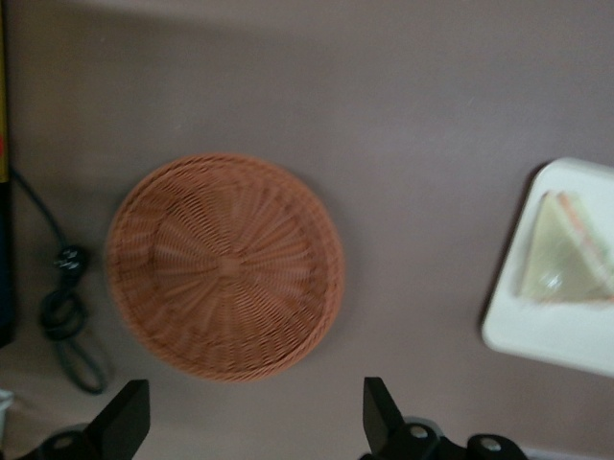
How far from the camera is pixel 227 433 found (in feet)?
1.841

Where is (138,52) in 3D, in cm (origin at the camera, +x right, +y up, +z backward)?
(-21.2, 22.7, -45.9)

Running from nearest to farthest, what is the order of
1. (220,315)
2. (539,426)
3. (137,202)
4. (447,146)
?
(137,202) → (447,146) → (220,315) → (539,426)

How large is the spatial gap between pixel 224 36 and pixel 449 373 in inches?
21.38

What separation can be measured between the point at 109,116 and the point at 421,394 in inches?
22.58

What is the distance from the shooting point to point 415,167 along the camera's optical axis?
478 mm

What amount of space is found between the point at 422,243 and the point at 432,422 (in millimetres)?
272

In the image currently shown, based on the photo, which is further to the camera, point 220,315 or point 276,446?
point 276,446

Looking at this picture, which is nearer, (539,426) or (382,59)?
(382,59)

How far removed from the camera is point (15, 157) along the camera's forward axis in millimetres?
484

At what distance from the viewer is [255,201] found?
47.8 centimetres

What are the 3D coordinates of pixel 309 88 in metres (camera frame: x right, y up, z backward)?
(0.000, 0.182, -0.462)

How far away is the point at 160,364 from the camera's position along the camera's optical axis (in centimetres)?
54.1

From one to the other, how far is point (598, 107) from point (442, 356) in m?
0.378

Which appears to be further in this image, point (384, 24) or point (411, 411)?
point (411, 411)

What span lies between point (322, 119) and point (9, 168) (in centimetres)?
41.1

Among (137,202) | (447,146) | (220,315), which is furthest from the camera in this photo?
(220,315)

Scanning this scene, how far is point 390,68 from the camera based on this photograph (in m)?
0.455

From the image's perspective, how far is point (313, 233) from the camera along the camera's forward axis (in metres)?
0.467

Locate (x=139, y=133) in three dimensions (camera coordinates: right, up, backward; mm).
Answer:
(-219, 130, -478)

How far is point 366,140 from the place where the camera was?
47.3 centimetres

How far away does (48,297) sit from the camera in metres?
0.506

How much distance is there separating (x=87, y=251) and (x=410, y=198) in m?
0.443
